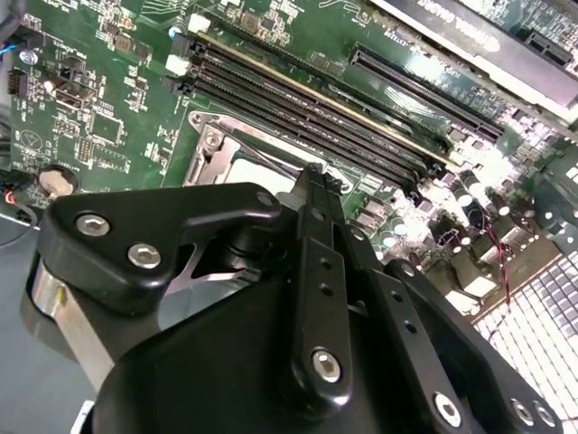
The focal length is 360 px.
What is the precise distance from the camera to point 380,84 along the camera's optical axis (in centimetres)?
18.0

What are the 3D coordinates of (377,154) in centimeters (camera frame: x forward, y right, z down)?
(20.0, 5.0, -3.4)

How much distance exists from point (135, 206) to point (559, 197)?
8.76 inches

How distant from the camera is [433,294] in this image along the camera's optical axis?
11.0 centimetres

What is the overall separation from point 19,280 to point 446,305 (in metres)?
0.231

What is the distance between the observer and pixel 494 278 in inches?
8.80

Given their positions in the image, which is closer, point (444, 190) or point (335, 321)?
point (335, 321)

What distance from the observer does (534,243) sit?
21.3cm

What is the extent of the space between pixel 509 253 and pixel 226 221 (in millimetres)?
201

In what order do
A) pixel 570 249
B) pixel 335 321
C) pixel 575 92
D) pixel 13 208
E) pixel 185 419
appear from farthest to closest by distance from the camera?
pixel 13 208 → pixel 570 249 → pixel 575 92 → pixel 335 321 → pixel 185 419

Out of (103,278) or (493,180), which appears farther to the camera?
(493,180)

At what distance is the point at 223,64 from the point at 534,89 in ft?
0.436

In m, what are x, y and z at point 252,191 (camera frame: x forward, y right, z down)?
(0.114, -0.011, -0.008)

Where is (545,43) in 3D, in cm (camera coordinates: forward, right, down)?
(15.8, 11.5, -7.6)

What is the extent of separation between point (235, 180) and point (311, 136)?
51mm

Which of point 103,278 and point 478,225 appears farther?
point 478,225

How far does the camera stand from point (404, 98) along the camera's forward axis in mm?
184

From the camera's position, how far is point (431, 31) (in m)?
0.103

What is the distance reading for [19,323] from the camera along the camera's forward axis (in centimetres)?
19.3

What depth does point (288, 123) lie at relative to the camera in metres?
0.191

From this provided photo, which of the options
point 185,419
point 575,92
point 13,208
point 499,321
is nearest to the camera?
point 185,419

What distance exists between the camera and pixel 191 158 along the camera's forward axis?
21.0 centimetres

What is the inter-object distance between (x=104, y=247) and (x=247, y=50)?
0.128m
